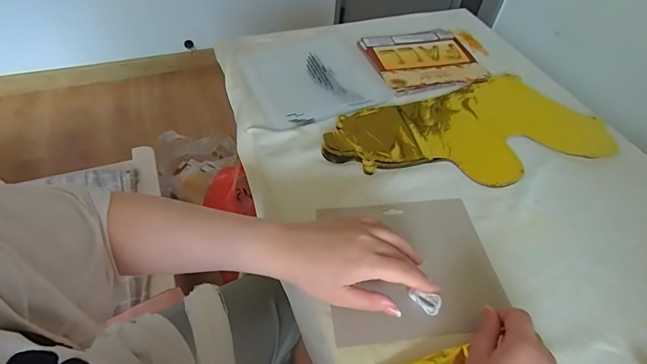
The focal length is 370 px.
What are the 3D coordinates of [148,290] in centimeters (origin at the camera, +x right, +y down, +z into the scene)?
(-33.9, 21.0, 71.5)

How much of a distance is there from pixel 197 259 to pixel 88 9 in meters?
1.624

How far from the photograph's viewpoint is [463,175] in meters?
0.507

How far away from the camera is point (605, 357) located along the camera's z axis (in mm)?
366

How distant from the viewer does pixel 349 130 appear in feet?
1.781

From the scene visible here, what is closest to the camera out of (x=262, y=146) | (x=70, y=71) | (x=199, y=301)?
(x=262, y=146)

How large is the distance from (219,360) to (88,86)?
1.722 metres

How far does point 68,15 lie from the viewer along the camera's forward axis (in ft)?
4.975

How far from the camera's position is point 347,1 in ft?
6.305

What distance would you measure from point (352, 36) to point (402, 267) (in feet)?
1.670

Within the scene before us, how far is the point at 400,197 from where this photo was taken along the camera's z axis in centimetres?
48.2

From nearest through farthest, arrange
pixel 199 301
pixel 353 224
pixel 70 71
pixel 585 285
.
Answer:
pixel 353 224 < pixel 585 285 < pixel 199 301 < pixel 70 71

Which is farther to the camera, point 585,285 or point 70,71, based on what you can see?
point 70,71

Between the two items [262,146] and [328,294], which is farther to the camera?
[262,146]

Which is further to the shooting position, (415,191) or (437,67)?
(437,67)

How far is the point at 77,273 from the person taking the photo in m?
0.319

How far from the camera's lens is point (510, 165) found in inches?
20.54

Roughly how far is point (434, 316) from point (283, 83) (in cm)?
40.9

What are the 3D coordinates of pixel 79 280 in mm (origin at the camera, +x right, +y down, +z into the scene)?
(-214, 87, 326)

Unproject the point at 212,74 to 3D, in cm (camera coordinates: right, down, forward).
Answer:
(-56.8, -55.2, 189.7)

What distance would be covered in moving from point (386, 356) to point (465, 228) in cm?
19.0

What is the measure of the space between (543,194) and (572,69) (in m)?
0.849

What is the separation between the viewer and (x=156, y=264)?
1.247 ft
